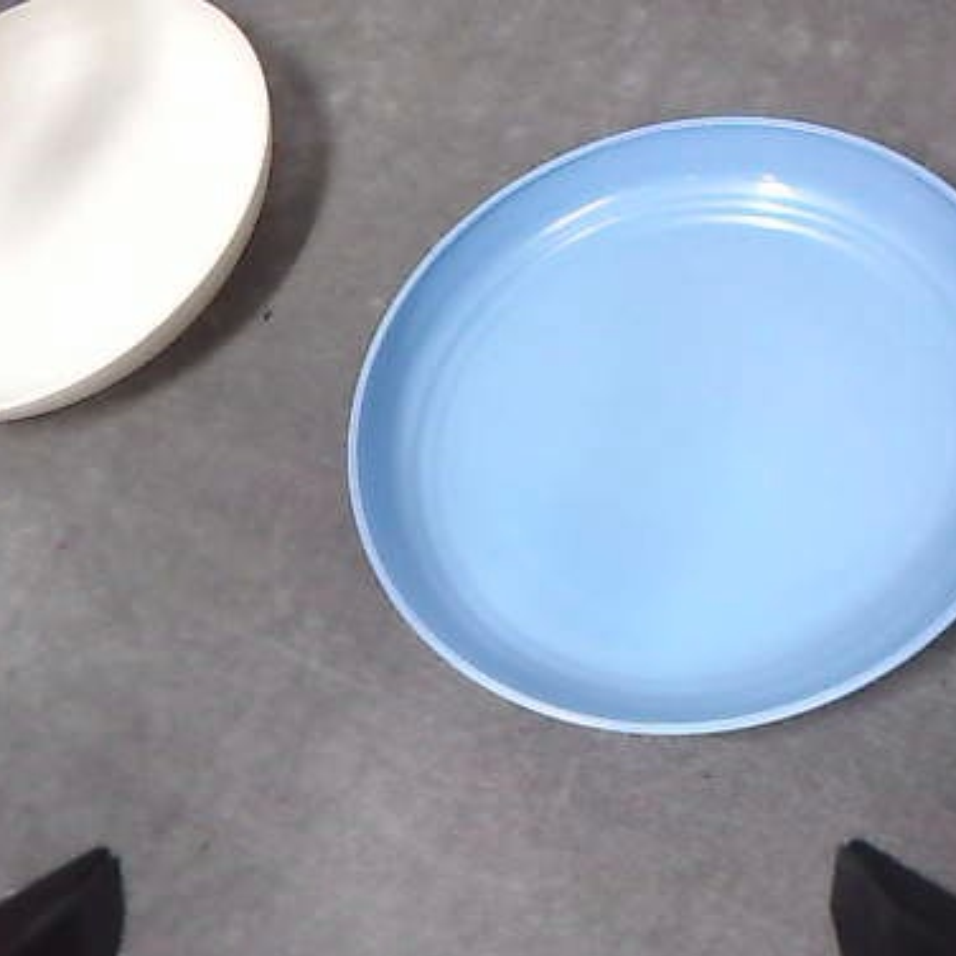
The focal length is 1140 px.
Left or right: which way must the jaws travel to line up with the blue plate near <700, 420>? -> right
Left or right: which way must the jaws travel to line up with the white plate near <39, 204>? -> left
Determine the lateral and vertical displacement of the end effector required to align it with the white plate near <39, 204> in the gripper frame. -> 17.6 cm left and 5.5 cm up
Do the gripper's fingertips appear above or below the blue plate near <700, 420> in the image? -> below
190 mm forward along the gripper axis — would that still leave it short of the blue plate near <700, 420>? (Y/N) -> Y
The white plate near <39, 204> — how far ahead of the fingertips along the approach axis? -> around 38.7 cm
